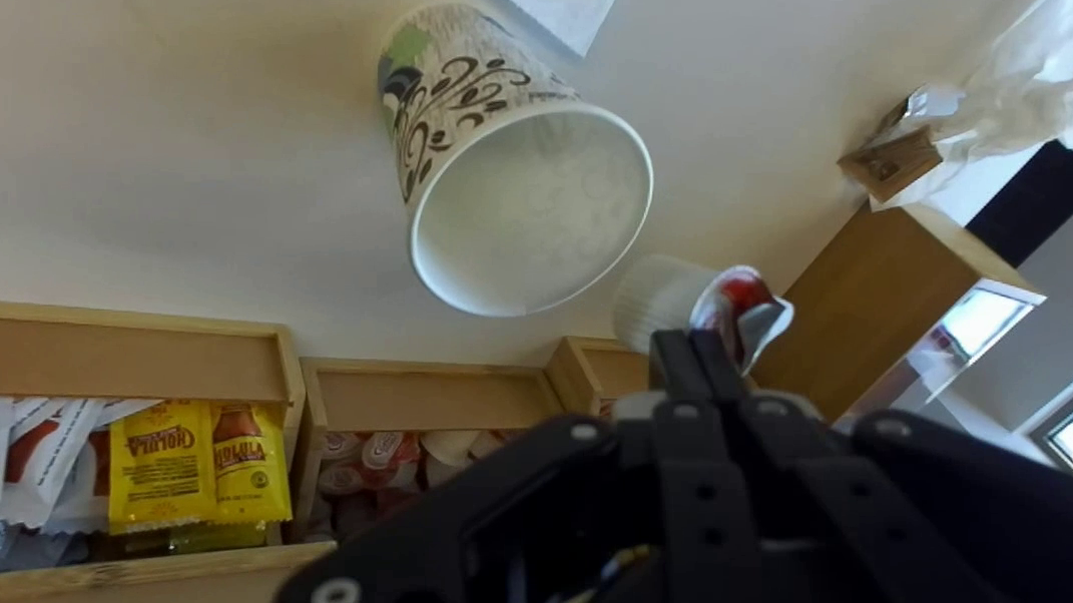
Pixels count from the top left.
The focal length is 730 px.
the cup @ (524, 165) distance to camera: 32 cm
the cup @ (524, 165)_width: 8 cm
